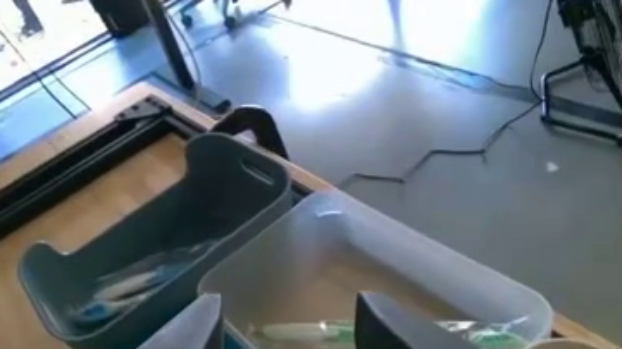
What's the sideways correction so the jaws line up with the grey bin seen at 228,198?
left by 0.027 m
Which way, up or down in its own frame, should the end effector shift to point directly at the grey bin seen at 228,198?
down
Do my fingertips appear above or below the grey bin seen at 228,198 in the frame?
below
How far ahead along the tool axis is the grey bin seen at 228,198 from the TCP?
about 0.388 m
